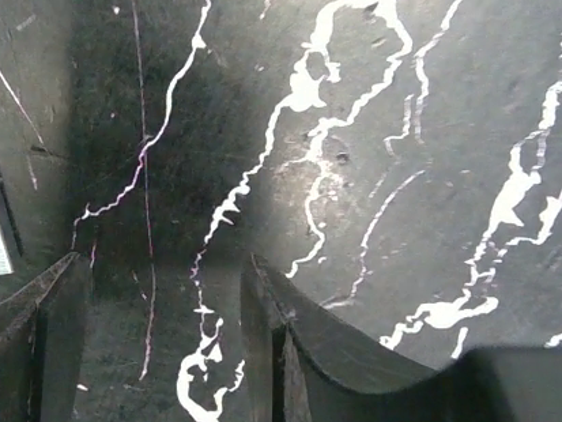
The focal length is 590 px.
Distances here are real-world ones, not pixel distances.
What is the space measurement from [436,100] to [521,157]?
0.097 ft

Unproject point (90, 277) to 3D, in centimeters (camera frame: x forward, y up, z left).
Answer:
(16.1, -1.9, 5.4)

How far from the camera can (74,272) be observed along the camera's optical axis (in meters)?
0.130

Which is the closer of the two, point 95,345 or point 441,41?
point 441,41

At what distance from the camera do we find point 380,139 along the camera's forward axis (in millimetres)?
157

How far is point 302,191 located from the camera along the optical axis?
16.0 centimetres

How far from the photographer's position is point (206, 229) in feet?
0.528

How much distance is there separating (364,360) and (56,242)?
10.3 centimetres

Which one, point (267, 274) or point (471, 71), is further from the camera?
point (471, 71)

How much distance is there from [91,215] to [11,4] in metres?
0.057

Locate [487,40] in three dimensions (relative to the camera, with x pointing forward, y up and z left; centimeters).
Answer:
(15.1, 4.2, -4.9)

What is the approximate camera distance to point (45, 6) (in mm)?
131

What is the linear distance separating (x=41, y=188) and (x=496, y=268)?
129 millimetres

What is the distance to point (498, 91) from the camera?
157 mm

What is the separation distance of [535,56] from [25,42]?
0.125 metres

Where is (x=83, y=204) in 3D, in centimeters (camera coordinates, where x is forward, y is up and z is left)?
(15.3, 0.2, 5.3)

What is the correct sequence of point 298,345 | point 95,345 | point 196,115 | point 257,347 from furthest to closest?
point 95,345
point 196,115
point 257,347
point 298,345

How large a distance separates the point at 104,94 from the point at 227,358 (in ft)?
0.288

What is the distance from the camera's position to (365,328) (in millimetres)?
182

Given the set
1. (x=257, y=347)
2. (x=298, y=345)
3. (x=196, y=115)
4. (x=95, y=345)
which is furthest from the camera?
(x=95, y=345)

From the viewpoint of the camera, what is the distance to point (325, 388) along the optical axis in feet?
0.219

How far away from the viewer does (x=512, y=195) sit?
170mm
